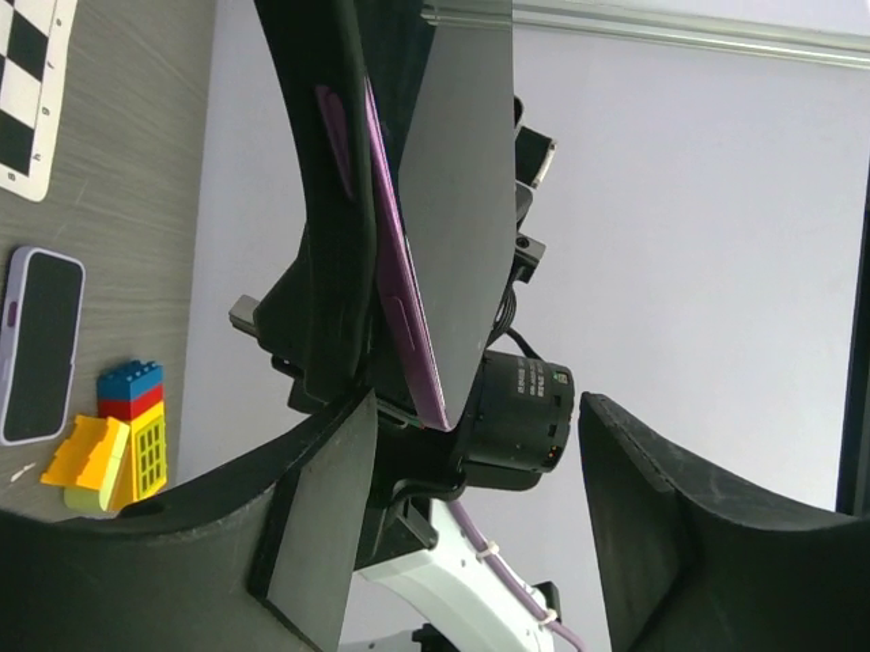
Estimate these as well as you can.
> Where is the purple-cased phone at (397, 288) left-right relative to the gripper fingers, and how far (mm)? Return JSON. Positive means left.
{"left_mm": 13}
